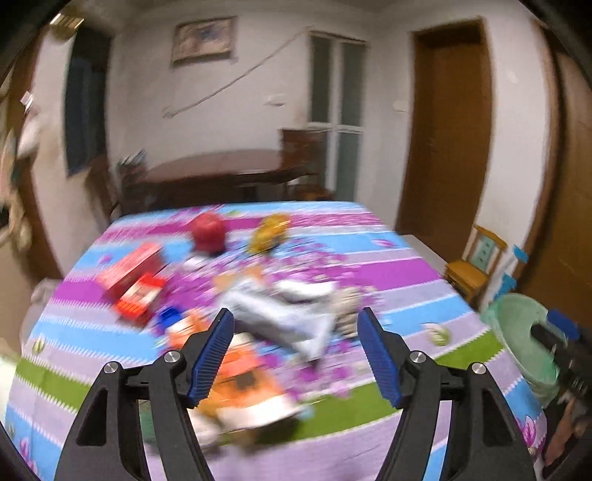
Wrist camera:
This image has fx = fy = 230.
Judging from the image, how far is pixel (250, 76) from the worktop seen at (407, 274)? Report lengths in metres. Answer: A straight line from pixel (250, 76) to the worktop seen at (407, 274) would be 2.11 metres long.
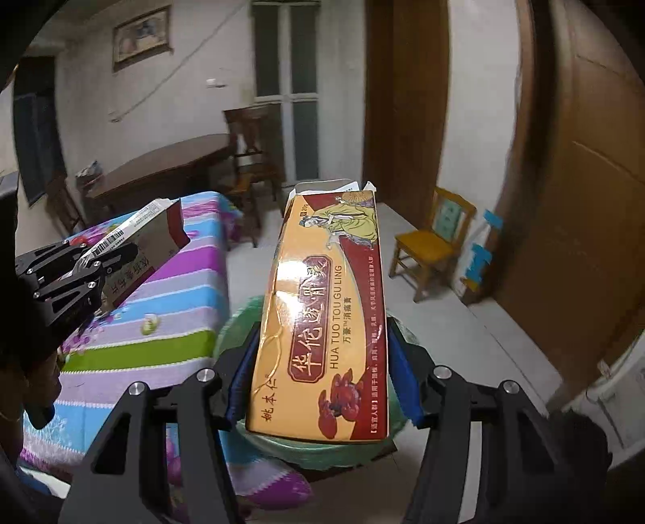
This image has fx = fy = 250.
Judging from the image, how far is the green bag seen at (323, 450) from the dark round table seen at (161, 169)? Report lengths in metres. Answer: A straight line from the green bag seen at (323, 450) to the dark round table seen at (161, 169) would be 1.28 metres long.
